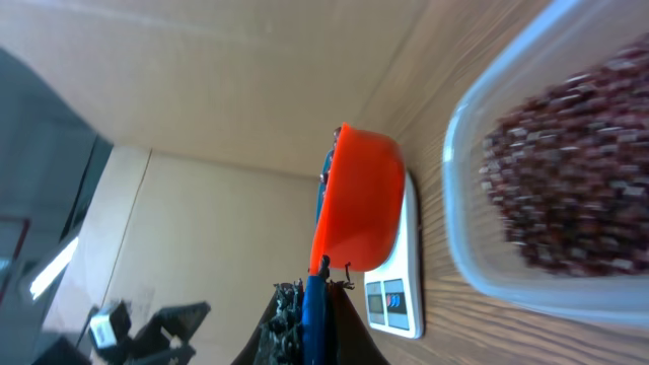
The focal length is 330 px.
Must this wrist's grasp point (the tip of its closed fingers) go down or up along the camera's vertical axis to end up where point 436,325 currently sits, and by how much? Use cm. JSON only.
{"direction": "down", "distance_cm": 10.6}

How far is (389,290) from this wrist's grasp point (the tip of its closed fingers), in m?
0.321

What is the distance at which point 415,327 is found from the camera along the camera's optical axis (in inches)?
13.27

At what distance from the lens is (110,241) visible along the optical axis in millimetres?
1060

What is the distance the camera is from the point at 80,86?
779 mm

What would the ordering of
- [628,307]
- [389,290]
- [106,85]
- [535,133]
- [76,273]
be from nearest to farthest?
[628,307]
[535,133]
[389,290]
[106,85]
[76,273]

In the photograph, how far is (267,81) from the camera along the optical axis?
2.265ft

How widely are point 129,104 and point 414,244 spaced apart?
81.1 cm

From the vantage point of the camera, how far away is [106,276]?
1.038 metres

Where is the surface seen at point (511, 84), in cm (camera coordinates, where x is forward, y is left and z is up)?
(16.8, -9.8, 5.0)

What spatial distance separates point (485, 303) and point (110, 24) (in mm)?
692

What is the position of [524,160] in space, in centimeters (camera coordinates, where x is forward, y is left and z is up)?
(18.3, -11.4, 1.1)

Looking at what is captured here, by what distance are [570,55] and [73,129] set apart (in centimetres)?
384.3

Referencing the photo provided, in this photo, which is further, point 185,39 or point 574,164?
point 185,39

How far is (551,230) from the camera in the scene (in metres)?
0.161

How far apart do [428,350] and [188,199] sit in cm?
100.3

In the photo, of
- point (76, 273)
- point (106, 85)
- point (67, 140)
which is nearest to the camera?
point (106, 85)

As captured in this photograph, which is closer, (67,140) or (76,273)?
(76,273)

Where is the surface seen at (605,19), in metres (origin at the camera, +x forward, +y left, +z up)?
(0.128, -0.111, 0.063)

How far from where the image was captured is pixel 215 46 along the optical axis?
59.8 centimetres

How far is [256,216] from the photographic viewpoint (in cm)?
119.4

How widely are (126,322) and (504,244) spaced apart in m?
0.489

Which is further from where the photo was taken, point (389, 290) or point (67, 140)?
point (67, 140)

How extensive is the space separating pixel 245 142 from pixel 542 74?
0.922m

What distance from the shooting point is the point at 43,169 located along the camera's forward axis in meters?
2.942

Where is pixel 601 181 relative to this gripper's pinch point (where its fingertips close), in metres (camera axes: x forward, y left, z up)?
(0.044, -0.120, 0.034)

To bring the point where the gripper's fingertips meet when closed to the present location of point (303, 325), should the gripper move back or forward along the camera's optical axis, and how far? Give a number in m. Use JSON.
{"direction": "back", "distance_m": 0.028}
